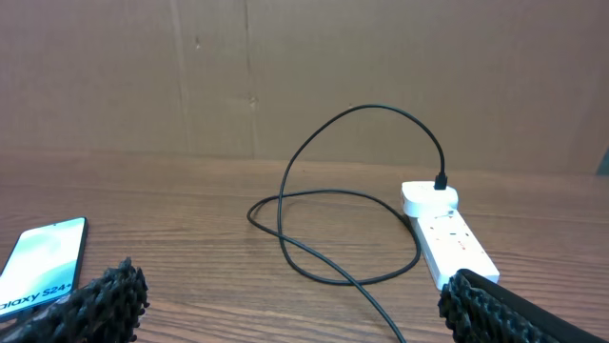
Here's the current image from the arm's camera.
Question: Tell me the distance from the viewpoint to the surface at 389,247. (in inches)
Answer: ~15.4 inches

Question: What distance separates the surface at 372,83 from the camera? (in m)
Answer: ~0.565 meters

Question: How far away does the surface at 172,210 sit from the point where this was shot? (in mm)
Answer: ~472 millimeters

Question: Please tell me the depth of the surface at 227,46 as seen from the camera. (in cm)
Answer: ~57.2 centimeters

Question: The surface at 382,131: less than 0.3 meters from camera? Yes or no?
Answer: No

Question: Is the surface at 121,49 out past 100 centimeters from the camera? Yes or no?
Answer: No

